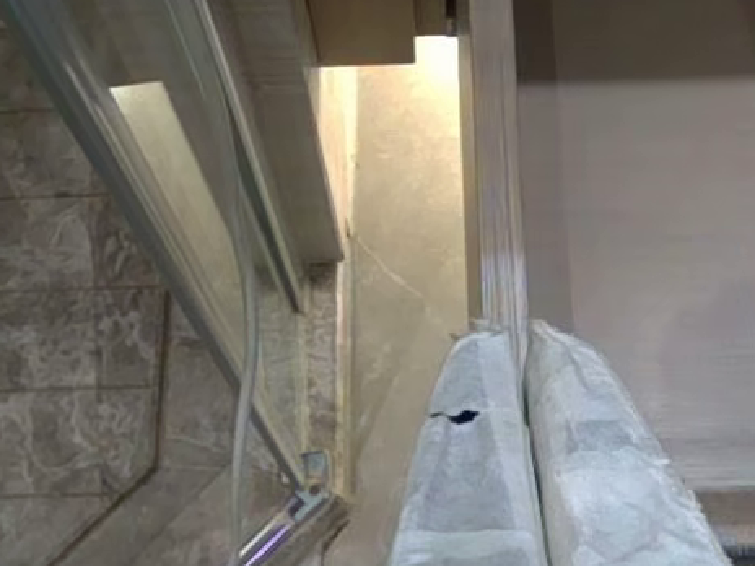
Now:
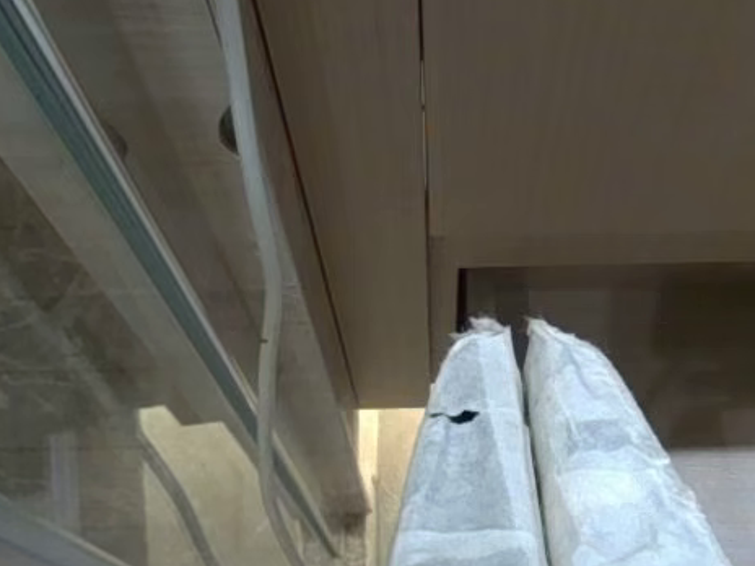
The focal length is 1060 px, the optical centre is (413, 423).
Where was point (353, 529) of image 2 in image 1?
[322, 281]
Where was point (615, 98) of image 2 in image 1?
out of view
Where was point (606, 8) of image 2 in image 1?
out of view
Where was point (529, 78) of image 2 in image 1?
out of view
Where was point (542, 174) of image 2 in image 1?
out of view
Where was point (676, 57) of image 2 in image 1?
out of view
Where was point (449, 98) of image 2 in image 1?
out of view
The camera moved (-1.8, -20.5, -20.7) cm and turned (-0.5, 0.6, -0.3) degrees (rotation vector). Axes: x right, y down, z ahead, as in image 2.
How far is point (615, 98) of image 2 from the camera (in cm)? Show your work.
Match in image 1: out of view, so can't triangulate
Depth by eye ≈ 43.3 cm
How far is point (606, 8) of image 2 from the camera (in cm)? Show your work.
Match in image 1: out of view, so can't triangulate
Depth by eye ≈ 37.8 cm
